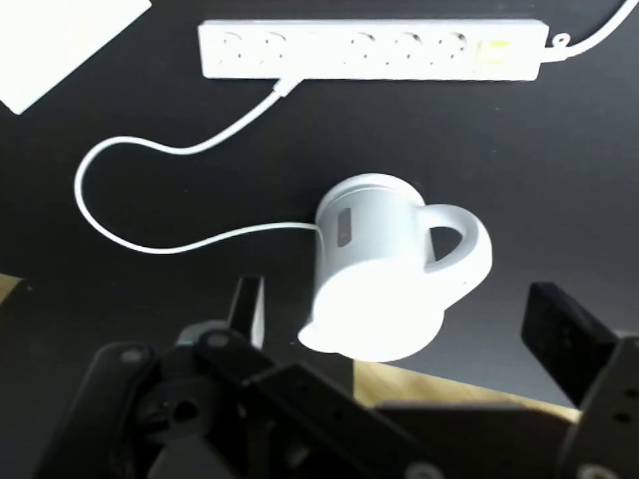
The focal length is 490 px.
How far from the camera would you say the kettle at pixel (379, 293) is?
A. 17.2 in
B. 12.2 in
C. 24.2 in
A. 17.2 in
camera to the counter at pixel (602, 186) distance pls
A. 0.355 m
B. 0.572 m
B. 0.572 m
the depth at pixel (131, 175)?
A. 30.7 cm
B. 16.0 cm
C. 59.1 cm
C. 59.1 cm
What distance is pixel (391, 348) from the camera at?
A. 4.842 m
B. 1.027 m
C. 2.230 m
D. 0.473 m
D. 0.473 m
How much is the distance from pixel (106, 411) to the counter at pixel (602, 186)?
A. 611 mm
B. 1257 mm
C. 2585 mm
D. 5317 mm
A. 611 mm
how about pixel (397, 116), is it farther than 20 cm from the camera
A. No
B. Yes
B. Yes
